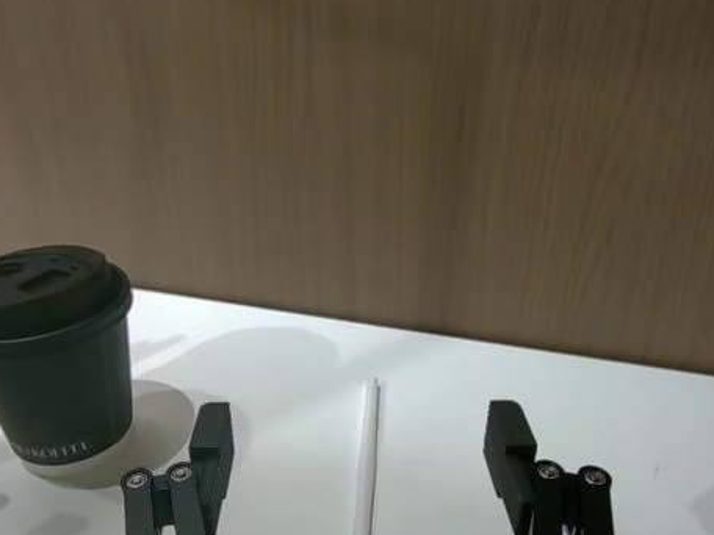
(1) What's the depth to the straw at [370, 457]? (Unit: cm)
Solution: 33.7 centimeters
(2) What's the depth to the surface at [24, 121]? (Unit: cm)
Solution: 46.8 centimeters
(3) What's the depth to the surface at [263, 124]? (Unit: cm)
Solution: 41.9 centimeters
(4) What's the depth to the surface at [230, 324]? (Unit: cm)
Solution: 46.2 centimeters
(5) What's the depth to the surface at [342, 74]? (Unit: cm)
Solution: 39.0 centimeters
